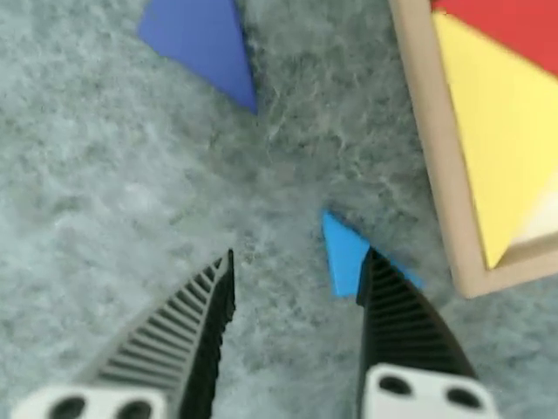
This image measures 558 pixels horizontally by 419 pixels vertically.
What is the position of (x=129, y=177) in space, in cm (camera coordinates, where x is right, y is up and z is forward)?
(-5.7, 1.3, 15.1)

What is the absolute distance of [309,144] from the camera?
148mm

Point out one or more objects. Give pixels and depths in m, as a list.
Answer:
- small light-blue triangle (344, 257): 0.149 m

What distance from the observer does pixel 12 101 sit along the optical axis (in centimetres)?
14.4

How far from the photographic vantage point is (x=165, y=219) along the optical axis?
15.4 cm

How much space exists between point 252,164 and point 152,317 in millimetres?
72

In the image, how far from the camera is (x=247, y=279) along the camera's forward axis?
0.160 meters

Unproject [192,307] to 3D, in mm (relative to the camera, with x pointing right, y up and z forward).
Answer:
(-22, -24, 101)

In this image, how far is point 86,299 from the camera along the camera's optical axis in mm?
162

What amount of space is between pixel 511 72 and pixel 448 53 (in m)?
0.023

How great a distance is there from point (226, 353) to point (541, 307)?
133 millimetres

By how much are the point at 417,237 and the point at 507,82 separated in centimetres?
6.3

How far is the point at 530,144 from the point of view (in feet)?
0.461

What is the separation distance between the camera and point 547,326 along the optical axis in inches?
6.53

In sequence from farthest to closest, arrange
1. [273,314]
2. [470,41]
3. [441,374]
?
[273,314] > [470,41] > [441,374]

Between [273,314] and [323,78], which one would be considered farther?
[273,314]

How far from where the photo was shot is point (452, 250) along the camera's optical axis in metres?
0.151

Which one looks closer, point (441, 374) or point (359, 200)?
point (441, 374)
